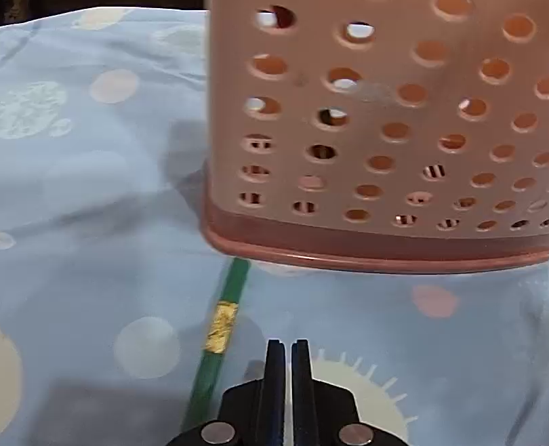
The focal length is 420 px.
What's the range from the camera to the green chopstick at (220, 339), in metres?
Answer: About 0.149 metres.
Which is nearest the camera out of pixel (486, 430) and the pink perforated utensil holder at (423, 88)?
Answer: The pink perforated utensil holder at (423, 88) is closest.
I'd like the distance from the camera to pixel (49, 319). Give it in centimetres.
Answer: 14.3 centimetres from the camera.
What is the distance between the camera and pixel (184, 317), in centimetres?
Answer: 15.2 centimetres, roughly.
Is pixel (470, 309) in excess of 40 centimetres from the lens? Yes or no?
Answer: No.
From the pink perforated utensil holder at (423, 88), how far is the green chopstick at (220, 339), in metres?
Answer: Straight line: 0.109 metres.
